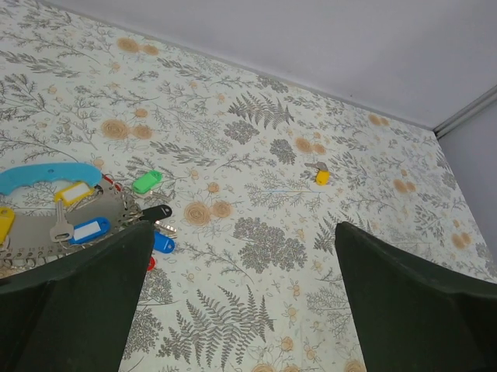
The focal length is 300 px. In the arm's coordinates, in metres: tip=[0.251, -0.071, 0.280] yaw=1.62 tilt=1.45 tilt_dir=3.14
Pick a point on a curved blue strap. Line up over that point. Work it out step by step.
Curved blue strap: pixel (16, 177)
Where the gripper would land: (155, 315)
Error right in the image ≈ -0.190 m
Error up in the image ≈ 0.143 m
Image right, in the arm's axes = (cos(yaw), sin(yaw)) = (cos(1.62), sin(1.62)) = (-0.049, 0.999)
Image up, in the arm's axes = (-sin(yaw), cos(yaw)) = (-0.999, -0.049)
Move = error right · image right + error up · image up = -0.190 · (-0.049, 0.999) + 0.143 · (-0.999, -0.049) = (-0.134, -0.197) m
Goal = tip + move = (0.251, -0.071) + (-0.134, -0.197) = (0.117, -0.268) m
Length of the move = √((-0.134)² + (-0.197)²) = 0.238 m
Lined up already (within 0.02 m)? 0.238 ≥ 0.02, so no
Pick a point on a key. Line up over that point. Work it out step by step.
Key: pixel (63, 232)
Where the gripper would land: (155, 315)
Error right in the image ≈ -0.122 m
Error up in the image ≈ 0.083 m
Image right, in the arm's axes = (cos(yaw), sin(yaw)) = (cos(1.62), sin(1.62)) = (-0.049, 0.999)
Image up, in the arm's axes = (-sin(yaw), cos(yaw)) = (-0.999, -0.049)
Move = error right · image right + error up · image up = -0.122 · (-0.049, 0.999) + 0.083 · (-0.999, -0.049) = (-0.077, -0.126) m
Goal = tip + move = (0.251, -0.071) + (-0.077, -0.126) = (0.174, -0.197) m
Length of the move = √((-0.077)² + (-0.126)²) = 0.148 m
Lined up already (within 0.02 m)? 0.148 ≥ 0.02, so no
